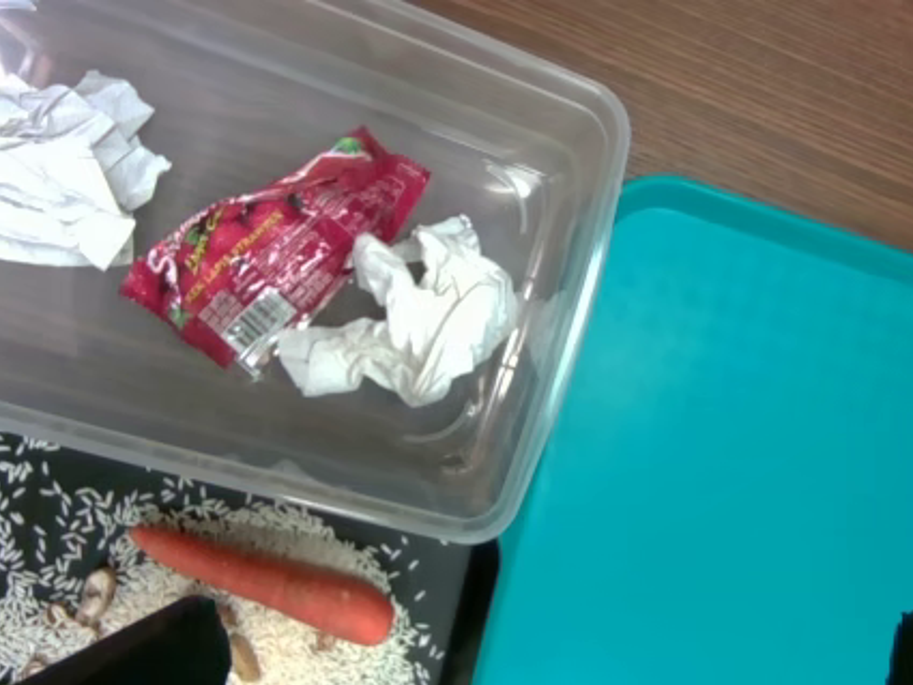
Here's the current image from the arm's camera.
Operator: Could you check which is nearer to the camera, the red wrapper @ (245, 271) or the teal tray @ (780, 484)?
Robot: the red wrapper
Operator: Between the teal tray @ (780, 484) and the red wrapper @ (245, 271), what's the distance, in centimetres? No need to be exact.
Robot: about 30 centimetres
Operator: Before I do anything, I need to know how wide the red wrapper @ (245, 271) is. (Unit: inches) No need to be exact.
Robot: about 2 inches
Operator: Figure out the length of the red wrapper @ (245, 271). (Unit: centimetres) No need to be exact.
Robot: about 12 centimetres
